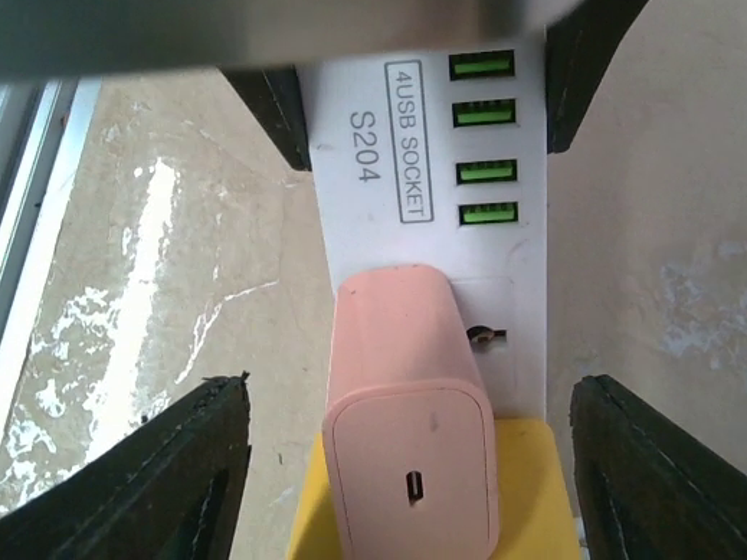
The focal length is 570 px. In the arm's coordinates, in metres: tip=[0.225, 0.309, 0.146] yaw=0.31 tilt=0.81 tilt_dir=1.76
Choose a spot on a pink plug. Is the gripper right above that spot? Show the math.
Pink plug: at (406, 431)
Spot straight below the gripper: (409, 407)
Gap right in the image ≈ -0.001 m
Gap up in the image ≈ -0.004 m
Image right, in the arm's axes = (cos(yaw), sin(yaw)) = (cos(0.31), sin(0.31)) = (0.952, 0.305)
Image up, in the arm's axes = (-sin(yaw), cos(yaw)) = (-0.305, 0.952)
Move = gap right * image right + gap up * image up = -0.001 * (0.952, 0.305) + (-0.004) * (-0.305, 0.952) = (0.000, -0.004) m
Target = tip + move = (0.225, 0.309) + (0.000, -0.004) = (0.225, 0.305) m
Distance to move = sqrt(0.000^2 + (-0.004)^2) = 0.004 m
Lined up (within 0.02 m)? 0.004 < 0.02, so yes
